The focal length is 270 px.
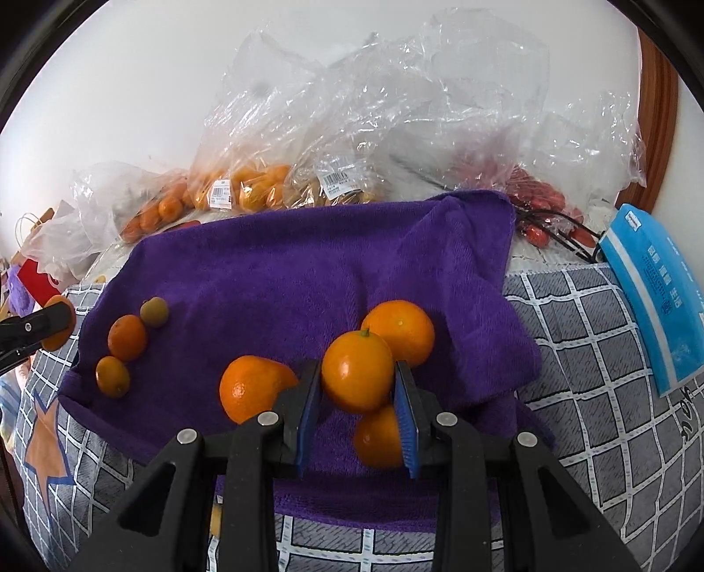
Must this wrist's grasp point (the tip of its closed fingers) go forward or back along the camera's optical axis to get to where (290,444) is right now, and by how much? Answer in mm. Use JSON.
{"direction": "back", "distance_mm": 60}

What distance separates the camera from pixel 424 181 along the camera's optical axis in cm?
24.0

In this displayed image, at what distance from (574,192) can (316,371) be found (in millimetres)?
331

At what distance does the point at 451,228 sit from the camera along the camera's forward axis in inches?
7.10

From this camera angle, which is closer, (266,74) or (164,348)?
(164,348)

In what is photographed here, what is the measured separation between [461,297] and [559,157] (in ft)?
0.81

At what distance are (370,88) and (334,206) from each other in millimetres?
123

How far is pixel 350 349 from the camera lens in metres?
0.11

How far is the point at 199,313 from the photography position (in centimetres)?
19.7

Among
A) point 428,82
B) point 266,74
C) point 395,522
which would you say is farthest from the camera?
point 266,74

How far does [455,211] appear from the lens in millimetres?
191

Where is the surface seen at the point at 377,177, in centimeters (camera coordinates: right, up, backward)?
(1.9, 11.6, -24.1)

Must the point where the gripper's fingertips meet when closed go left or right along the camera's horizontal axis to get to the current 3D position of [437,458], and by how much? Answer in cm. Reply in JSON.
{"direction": "right", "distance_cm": 2.2}

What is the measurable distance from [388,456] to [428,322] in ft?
0.23

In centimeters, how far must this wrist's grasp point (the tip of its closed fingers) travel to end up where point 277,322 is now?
8.0

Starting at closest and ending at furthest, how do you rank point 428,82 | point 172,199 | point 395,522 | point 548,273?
point 395,522 → point 428,82 → point 548,273 → point 172,199

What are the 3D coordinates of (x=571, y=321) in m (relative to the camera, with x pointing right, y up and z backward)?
(0.158, -0.016, -0.154)

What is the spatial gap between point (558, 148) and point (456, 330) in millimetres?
271

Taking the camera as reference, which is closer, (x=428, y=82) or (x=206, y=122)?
(x=428, y=82)

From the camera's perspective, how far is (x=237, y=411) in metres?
0.11

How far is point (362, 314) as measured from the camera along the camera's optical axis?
0.18 metres

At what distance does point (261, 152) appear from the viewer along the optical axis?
27.7 centimetres

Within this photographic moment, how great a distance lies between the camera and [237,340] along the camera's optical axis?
17.6 centimetres

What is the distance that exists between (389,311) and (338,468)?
0.286 ft

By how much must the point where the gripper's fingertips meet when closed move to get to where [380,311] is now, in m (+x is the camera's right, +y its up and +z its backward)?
(0.011, 0.030, -0.016)

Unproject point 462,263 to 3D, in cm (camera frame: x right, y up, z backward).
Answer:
(6.5, 2.2, -15.9)

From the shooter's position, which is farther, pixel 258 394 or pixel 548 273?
pixel 548 273
